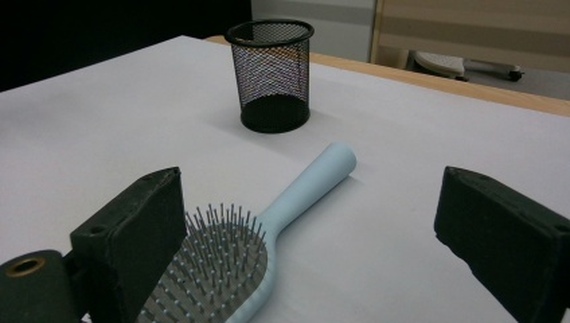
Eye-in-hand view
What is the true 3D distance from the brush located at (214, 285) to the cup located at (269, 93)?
Around 19.3 cm.
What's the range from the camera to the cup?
Maybe 29.6 cm.
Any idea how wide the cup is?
I'd say 7.5 cm.
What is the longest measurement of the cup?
It's about 12.7 cm long.
